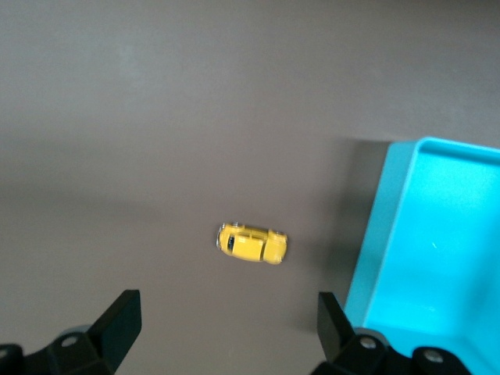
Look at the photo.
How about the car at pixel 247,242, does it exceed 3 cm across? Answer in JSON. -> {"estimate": true}
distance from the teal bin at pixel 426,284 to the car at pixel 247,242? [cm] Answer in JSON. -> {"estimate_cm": 30.7}
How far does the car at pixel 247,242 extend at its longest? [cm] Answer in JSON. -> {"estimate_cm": 10.8}
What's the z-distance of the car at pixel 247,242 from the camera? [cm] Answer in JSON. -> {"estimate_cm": 45.2}
